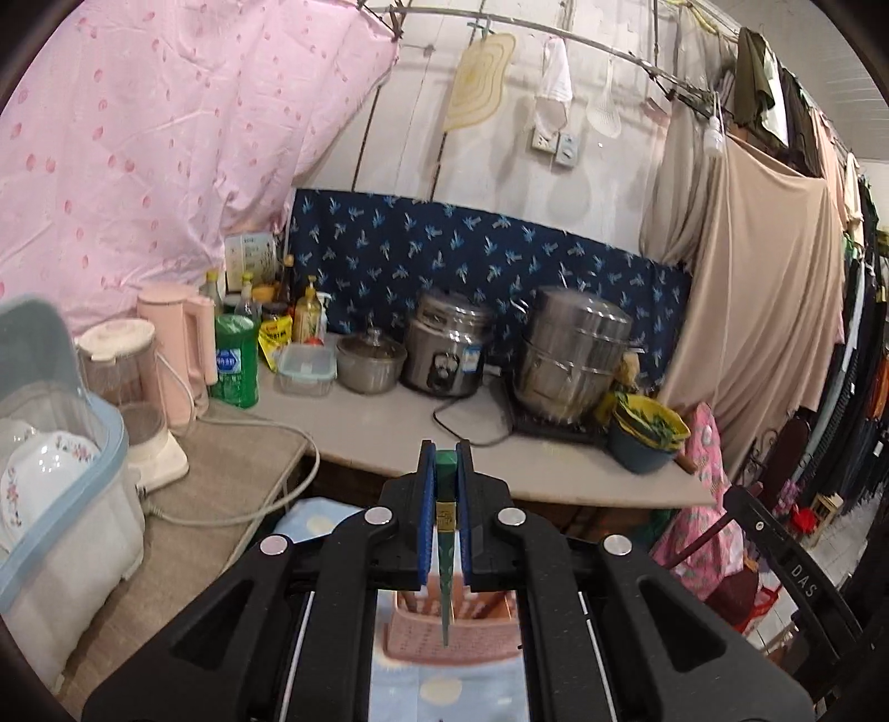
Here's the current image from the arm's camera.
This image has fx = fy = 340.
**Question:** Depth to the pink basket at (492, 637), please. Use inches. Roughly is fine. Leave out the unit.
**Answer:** 11

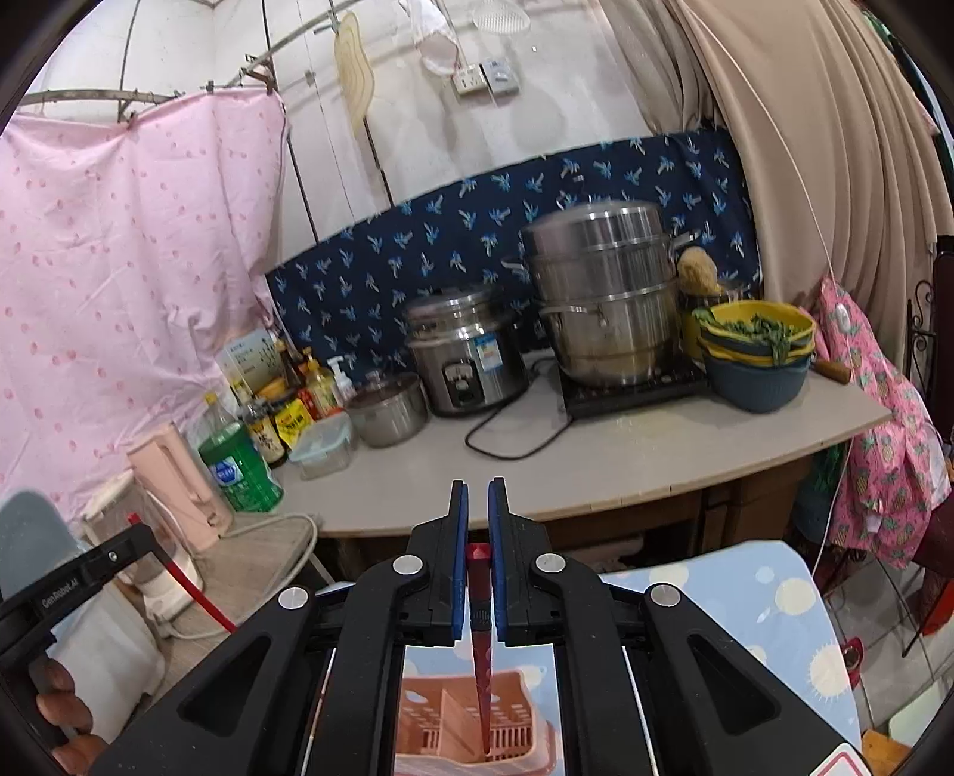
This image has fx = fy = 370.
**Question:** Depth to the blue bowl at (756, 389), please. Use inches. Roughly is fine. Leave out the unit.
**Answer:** 19

